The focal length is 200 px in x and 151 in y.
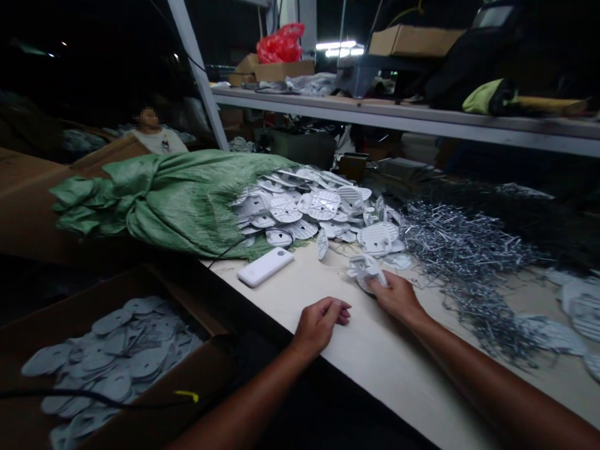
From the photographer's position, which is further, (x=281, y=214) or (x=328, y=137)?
(x=328, y=137)

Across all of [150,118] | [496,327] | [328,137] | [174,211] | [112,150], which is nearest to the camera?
[496,327]

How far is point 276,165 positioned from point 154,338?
103.7 centimetres

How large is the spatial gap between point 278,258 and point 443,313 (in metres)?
0.427

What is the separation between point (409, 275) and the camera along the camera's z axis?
20.26 inches

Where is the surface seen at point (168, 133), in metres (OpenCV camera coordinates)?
(-1.041, -0.970, 1.667)

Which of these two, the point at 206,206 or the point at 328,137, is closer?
the point at 206,206

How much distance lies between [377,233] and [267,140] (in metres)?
0.662

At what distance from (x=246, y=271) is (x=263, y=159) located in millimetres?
453

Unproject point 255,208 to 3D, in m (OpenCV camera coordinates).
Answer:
(-0.132, -0.066, 0.603)

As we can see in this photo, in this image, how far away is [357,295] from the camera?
0.467 metres

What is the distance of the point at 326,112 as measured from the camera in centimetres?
47.8

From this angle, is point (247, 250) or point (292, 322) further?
point (247, 250)

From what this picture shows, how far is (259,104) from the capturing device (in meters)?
0.610

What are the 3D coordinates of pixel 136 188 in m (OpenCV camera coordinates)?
(-0.460, -0.137, 0.598)

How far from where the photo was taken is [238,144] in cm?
251.9

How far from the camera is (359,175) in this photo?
1.000 m

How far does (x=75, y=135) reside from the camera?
2.180 meters

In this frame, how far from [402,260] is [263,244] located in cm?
41.7

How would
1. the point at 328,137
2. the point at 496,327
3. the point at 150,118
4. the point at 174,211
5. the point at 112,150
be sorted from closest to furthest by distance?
the point at 496,327 < the point at 174,211 < the point at 112,150 < the point at 328,137 < the point at 150,118

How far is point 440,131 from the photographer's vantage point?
0.359m

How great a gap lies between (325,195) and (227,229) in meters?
0.322

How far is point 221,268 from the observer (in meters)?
0.546
